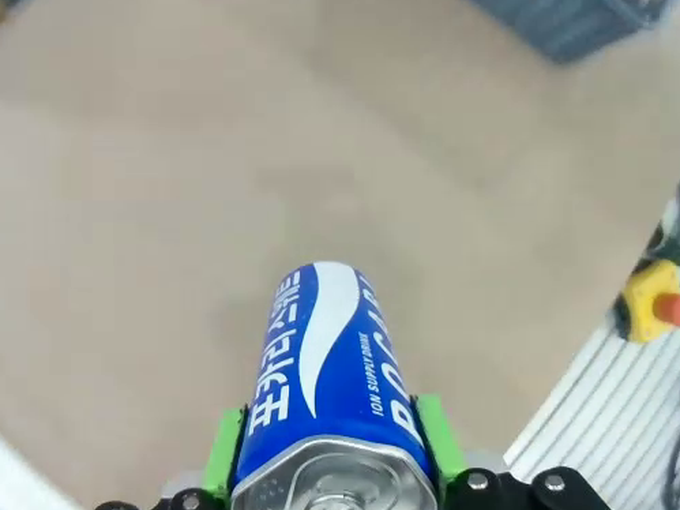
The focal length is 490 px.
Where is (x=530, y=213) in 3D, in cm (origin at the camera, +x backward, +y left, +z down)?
(-39.2, -16.0, -3.6)

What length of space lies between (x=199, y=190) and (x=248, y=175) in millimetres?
40

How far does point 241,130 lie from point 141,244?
4.69 inches

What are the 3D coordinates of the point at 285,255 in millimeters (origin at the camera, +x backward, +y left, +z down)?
(-373, 41, 0)

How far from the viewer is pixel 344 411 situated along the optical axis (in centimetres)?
11.6

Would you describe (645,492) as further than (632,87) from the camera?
Yes

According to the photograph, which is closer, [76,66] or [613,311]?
[76,66]

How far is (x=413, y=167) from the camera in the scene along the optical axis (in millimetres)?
384

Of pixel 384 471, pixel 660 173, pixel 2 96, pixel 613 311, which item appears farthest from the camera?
pixel 613 311

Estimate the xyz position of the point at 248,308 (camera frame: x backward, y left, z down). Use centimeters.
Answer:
(-37.0, 7.0, 4.1)

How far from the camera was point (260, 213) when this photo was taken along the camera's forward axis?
0.37 metres

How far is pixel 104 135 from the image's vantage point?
36.2 centimetres

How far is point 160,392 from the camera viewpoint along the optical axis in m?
0.36

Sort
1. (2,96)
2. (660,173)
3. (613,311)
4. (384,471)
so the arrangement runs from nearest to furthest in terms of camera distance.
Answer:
(384,471)
(2,96)
(660,173)
(613,311)

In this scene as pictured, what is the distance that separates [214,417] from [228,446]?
0.856ft

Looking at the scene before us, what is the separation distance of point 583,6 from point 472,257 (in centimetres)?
21.6

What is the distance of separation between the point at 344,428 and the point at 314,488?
0.055 feet

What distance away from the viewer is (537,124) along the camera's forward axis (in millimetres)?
395

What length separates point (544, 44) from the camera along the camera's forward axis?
379 millimetres

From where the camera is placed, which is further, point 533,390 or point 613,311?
point 613,311

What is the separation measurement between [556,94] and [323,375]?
378 mm

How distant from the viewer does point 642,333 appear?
1.613 feet

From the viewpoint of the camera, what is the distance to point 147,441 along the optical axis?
1.182 ft
